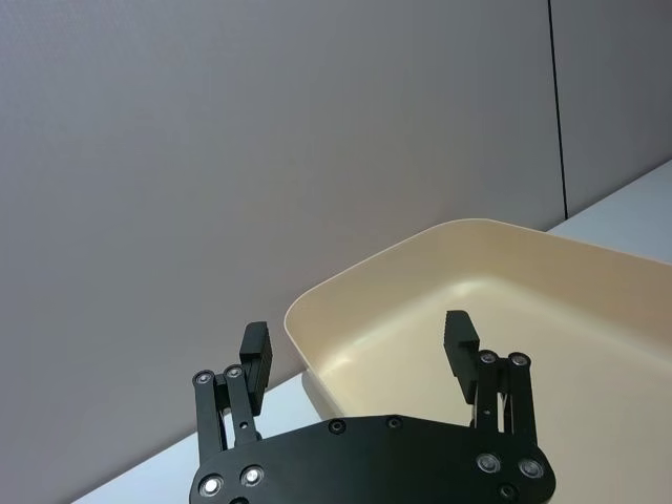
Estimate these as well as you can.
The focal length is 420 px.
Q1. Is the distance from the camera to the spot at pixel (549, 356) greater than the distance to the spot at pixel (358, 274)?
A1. no

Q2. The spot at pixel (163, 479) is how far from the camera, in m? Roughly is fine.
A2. around 0.35m

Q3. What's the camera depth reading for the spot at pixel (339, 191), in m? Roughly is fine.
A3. around 0.40m

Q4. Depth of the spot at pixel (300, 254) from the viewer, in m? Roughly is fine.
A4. around 0.40m

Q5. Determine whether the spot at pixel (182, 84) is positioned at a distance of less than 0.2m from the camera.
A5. no

